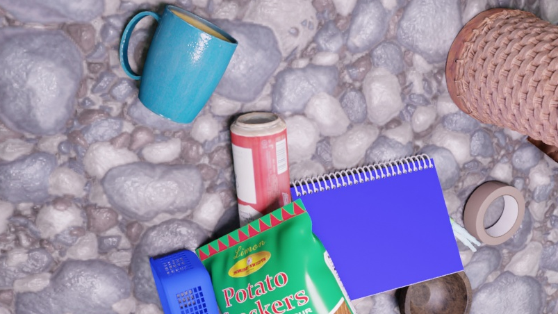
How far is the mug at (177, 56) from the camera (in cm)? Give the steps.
Edges: (121, 35), (218, 83)
Physical size ≈ 11.7 cm
Apparent size = √((218 − 121)² + (83 − 35)²) = 108 px
Focal length ≈ 640 px
Distance = focal length × physical size / apparent size = 640 × 11.7 / 108 = 69.3 cm
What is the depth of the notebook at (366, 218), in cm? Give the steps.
Edges: (313, 233), (444, 198)
Physical size ≈ 18.2 cm
Apparent size = √((444 − 313)² + (233 − 198)²) = 136 px
Distance = focal length × physical size / apparent size = 640 × 18.2 / 136 = 85.6 cm
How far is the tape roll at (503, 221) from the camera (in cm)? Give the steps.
Edges: (494, 180), (494, 245)
Physical size ≈ 9.9 cm
Apparent size = 245 − 180 = 65 px
Distance = focal length × physical size / apparent size = 640 × 9.9 / 65 = 97.5 cm
